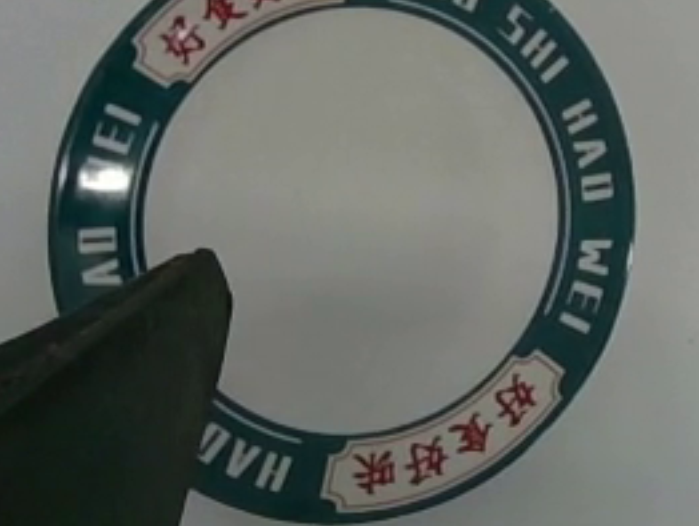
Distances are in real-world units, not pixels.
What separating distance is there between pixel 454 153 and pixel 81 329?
21.5cm

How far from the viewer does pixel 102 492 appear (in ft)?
0.392

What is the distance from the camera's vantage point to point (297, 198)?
1.103ft

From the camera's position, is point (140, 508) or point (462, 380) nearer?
point (140, 508)

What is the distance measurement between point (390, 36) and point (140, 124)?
0.084 meters

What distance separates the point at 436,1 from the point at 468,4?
10 millimetres

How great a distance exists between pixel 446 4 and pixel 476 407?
0.123 metres

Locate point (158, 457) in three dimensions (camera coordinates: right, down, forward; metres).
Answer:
(-0.022, 0.023, 0.134)

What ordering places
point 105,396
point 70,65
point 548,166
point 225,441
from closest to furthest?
point 105,396 < point 548,166 < point 225,441 < point 70,65

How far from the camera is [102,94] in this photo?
34.4 centimetres

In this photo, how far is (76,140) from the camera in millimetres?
345

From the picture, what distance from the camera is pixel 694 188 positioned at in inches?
11.96

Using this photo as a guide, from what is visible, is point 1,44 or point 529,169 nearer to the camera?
point 529,169

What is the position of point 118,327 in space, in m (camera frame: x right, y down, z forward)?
(-0.024, 0.007, 0.122)

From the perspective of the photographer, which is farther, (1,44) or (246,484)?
(1,44)

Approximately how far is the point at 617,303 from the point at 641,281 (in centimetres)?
1.5

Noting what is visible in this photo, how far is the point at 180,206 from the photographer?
346mm

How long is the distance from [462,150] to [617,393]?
87 millimetres

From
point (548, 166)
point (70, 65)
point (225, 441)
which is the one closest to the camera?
point (548, 166)

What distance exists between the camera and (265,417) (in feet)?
1.099

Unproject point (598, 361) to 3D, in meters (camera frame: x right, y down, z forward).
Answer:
(0.074, 0.030, 0.310)

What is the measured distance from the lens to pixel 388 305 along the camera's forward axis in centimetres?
32.6

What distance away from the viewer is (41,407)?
0.106 metres
